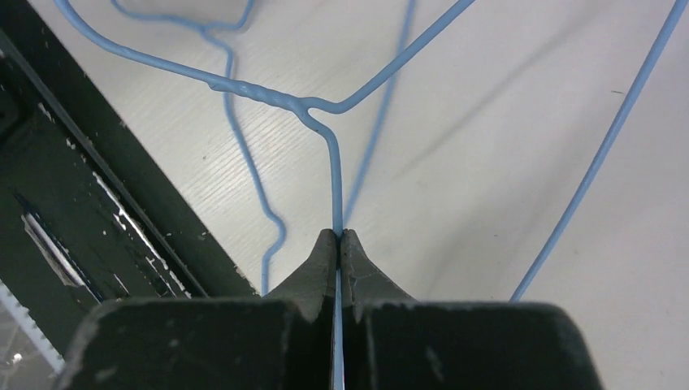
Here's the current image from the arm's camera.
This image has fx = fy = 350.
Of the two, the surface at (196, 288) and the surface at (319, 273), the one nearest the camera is the surface at (319, 273).
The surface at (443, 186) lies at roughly 26.5cm from the camera.
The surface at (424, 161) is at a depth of 26.5cm.
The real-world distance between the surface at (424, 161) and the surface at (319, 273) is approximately 18.9cm.
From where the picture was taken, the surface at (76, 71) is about 27.7cm away.
